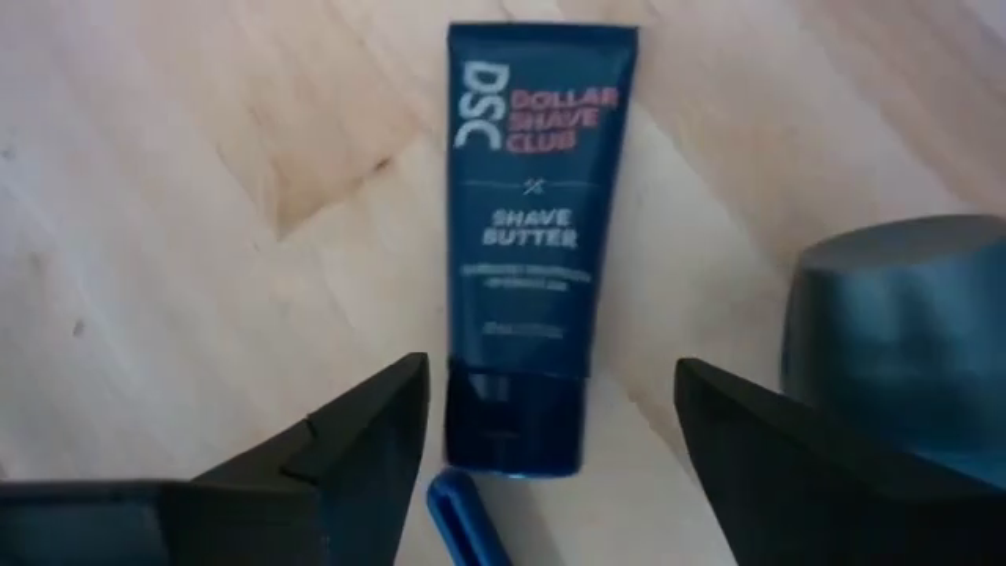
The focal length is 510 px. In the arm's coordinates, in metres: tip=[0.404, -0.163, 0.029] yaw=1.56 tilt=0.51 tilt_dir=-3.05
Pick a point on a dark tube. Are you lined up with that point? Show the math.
Dark tube: pixel (535, 236)
Going straight down, the gripper lands at: (554, 376)
Error right in the picture ≈ -0.004 m
Error up in the picture ≈ 0.030 m
Picture right, in the arm's axes = (cos(yaw), sin(yaw)) = (cos(1.56), sin(1.56)) = (0.011, 1.000)
Picture up, in the arm's axes = (-sin(yaw), cos(yaw)) = (-1.000, 0.011)
Move = error right × picture right + error up × picture up = -0.004 × (0.011, 1.000) + 0.030 × (-1.000, 0.011) = (-0.030, -0.004) m
Goal = tip + move = (0.404, -0.163) + (-0.030, -0.004) = (0.374, -0.167) m
Distance to move = √((-0.030)² + (-0.004)²) = 0.030 m
Lined up (within 0.02 m)? 0.030 ≥ 0.02, so no
